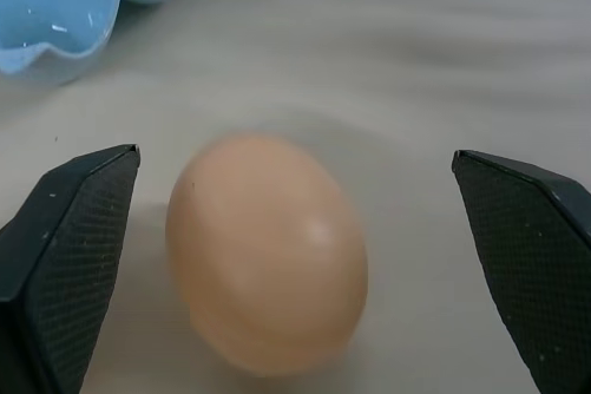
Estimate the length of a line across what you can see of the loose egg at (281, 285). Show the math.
Actual size ≈ 5.1 cm
Edges: (217, 140), (317, 365)
Size in pixels = √((317 − 217)² + (365 − 140)²) = 246 px
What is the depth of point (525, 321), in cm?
7.5
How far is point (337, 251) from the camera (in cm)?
9.1
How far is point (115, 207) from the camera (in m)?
0.088
